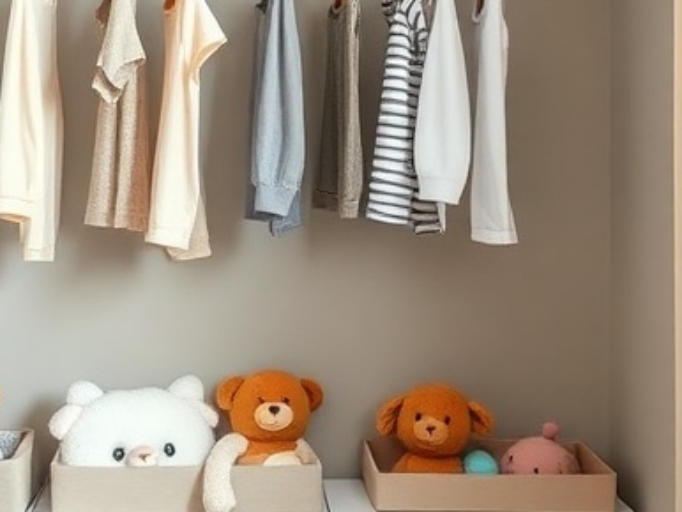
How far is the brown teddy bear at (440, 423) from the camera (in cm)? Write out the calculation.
Endpoints: (375, 429), (493, 429)
Real size ≈ 20.7 cm
Size in the image = 493 - 375 = 118 px
Focal length ≈ 1540 px
Distance from the camera = focal length * real size / size in the image = 1540 * 20.7 / 118 = 270.2 cm
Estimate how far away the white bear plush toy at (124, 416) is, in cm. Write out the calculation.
Endpoints: (49, 421), (217, 424)
Real size ≈ 29.1 cm
Size in the image = sqrt((217 - 49)^2 + (424 - 421)^2) = 168 px
Distance from the camera = focal length * real size / size in the image = 1540 * 29.1 / 168 = 266.8 cm
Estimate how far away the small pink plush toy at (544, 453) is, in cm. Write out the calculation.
Endpoints: (500, 459), (577, 459)
Real size ≈ 13.5 cm
Size in the image = 577 - 500 = 77 px
Distance from the camera = focal length * real size / size in the image = 1540 * 13.5 / 77 = 270.0 cm
